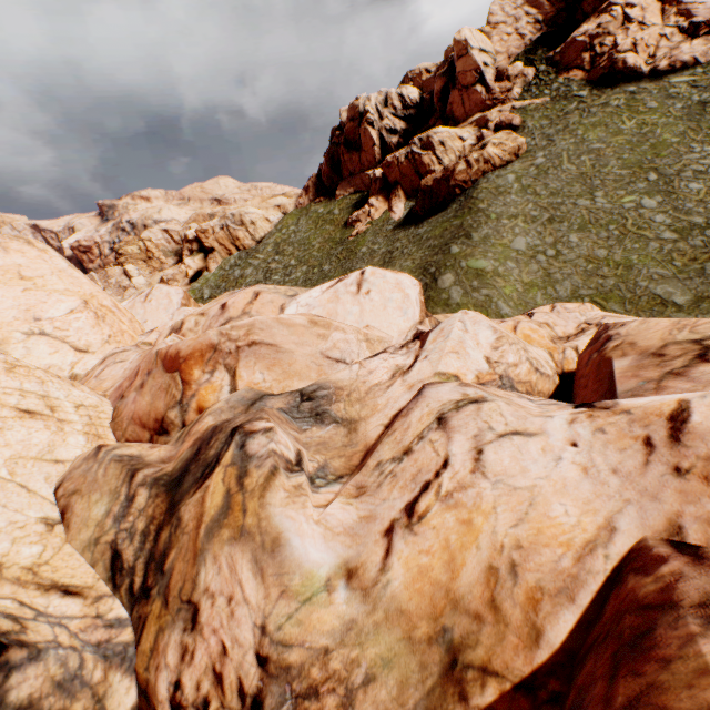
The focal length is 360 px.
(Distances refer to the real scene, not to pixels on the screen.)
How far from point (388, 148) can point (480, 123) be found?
1387cm

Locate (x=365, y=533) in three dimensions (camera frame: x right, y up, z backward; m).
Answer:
(0.18, -2.98, -5.95)

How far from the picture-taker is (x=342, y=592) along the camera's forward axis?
213 inches

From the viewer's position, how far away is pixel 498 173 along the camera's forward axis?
32688 millimetres

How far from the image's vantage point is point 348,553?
229 inches

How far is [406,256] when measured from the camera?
31.7 m

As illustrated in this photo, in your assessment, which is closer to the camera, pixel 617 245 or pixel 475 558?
pixel 475 558

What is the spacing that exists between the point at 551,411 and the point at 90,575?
30.7 feet

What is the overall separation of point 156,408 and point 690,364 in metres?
12.8

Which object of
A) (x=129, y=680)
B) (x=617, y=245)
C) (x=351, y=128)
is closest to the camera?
(x=129, y=680)

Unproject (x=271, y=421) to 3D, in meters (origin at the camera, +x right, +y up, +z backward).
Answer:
(-1.65, -1.30, -7.01)

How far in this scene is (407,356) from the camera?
10617 millimetres

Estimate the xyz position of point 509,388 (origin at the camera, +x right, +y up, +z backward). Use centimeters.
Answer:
(405, -89, -930)

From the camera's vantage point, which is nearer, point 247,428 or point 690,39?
point 247,428

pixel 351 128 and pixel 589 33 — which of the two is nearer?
pixel 589 33

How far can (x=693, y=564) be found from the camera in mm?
3865

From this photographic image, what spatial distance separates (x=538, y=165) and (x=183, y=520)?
123 ft

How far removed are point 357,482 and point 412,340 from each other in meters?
5.65

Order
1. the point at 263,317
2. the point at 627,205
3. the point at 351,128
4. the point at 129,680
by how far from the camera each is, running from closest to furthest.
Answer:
the point at 129,680
the point at 263,317
the point at 627,205
the point at 351,128

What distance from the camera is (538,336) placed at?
15.2 metres

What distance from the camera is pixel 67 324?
16453 millimetres

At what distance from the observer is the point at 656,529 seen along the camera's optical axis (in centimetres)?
451

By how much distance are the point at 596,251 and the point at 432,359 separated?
71.5 ft
